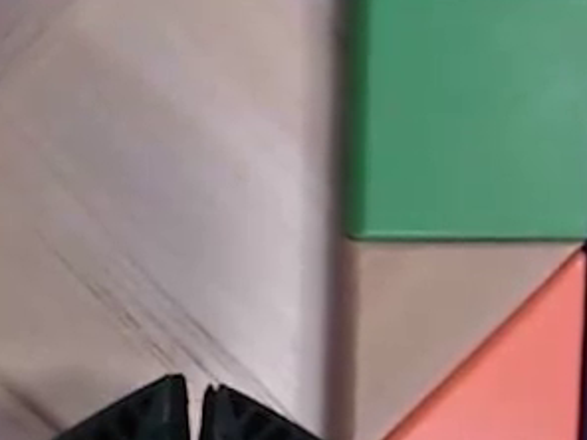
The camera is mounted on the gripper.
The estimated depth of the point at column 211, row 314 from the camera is 13cm.
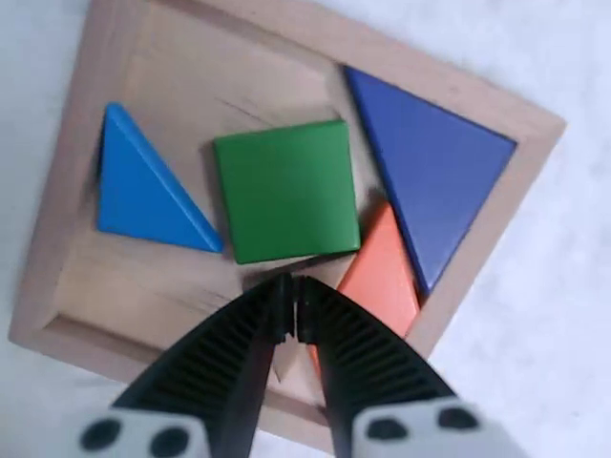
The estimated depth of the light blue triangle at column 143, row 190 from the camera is 12cm.
